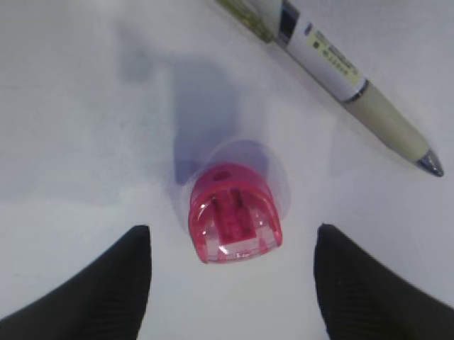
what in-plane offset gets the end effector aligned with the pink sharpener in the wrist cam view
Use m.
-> Right 0.001 m; up 0.003 m
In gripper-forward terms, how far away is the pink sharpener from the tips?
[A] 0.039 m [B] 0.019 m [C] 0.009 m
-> [B] 0.019 m
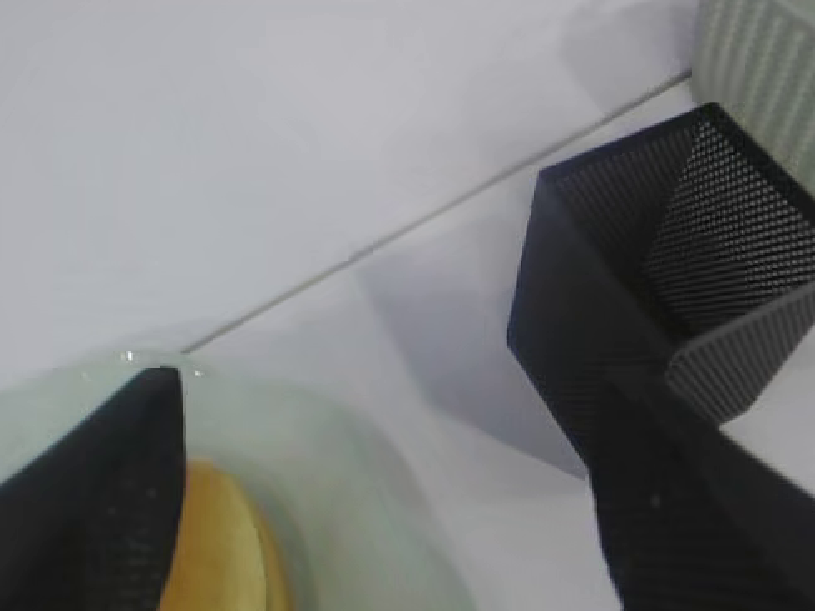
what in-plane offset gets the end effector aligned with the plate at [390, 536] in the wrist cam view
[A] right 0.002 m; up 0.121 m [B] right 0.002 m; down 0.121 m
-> [B] right 0.002 m; down 0.121 m
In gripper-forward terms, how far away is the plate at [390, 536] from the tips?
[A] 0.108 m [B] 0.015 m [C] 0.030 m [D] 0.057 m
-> [A] 0.108 m
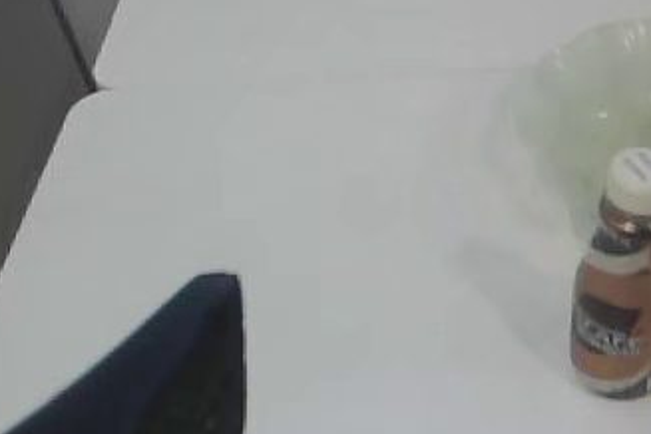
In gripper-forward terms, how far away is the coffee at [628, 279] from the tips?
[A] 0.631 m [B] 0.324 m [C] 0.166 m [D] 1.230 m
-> [B] 0.324 m
